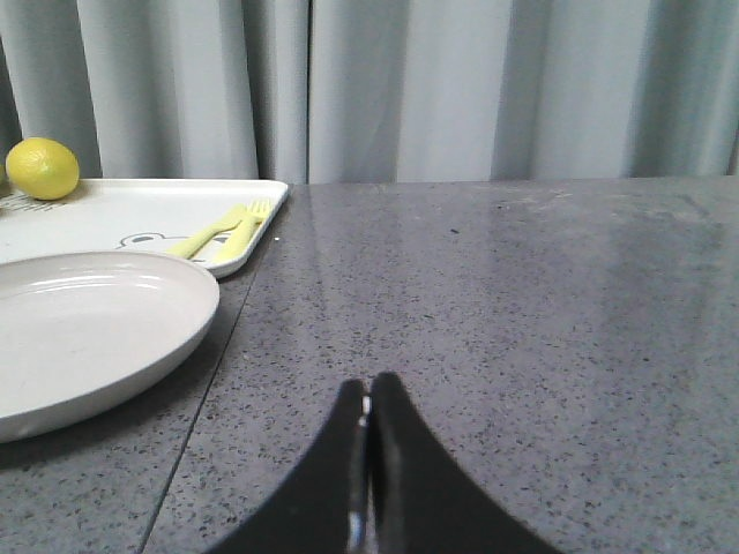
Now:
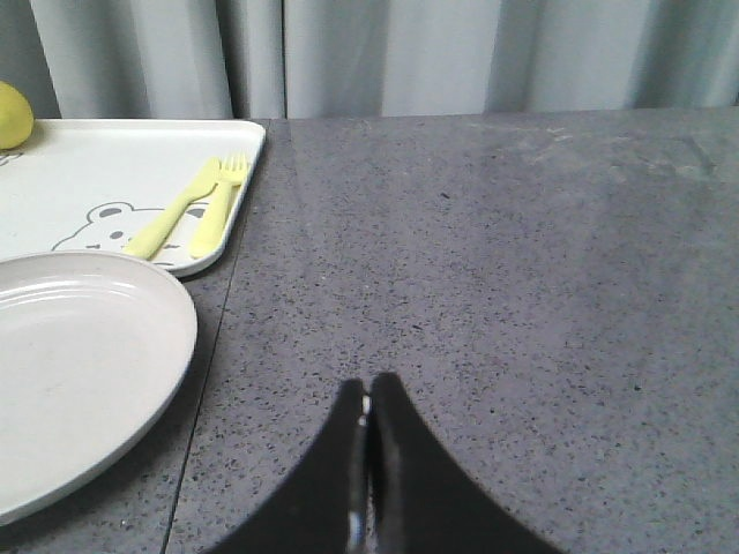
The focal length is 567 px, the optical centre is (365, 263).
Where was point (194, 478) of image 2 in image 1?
[209, 417]
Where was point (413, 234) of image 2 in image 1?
[425, 255]
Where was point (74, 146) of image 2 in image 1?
[113, 198]
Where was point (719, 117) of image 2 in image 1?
[713, 182]
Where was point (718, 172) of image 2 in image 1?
[714, 217]
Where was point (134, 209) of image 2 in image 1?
[164, 237]
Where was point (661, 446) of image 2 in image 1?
[672, 399]
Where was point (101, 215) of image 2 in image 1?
[133, 241]
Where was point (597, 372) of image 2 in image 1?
[605, 348]
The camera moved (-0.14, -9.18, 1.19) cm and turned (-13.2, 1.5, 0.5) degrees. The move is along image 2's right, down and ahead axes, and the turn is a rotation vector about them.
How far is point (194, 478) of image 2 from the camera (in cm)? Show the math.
In image 1: (209, 417)
Lens distortion: small
Without the rotation = (209, 417) rotated by (13.2, -1.5, -0.5) degrees = (199, 285)
Disparity in y = 285 - 478 = -193 px
Pixels from centre = 285 - 263 = 22 px
Depth = (focal length * move down - pixels from centre * move ahead) / disparity = (567 * (-9.18) - 22 * 1.19) / (-193) = (-5205.06 - 26.18) / (-193) = -5231.24 / (-193) = 27.1 cm
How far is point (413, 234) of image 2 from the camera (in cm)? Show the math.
In image 1: (425, 255)
Lens distortion: small
Without the rotation = (425, 255) rotated by (13.2, -1.5, -0.5) degrees = (411, 121)
Disparity in y = 121 - 234 = -113 px
Pixels from centre = 121 - 263 = -142 px
Depth = (focal length * move down - pixels from centre * move ahead) / disparity = (567 * (-9.18) - (-142) * 1.19) / (-113) = (-5205.06 - (-168.98)) / (-113) = -5036.08 / (-113) = 44.6 cm
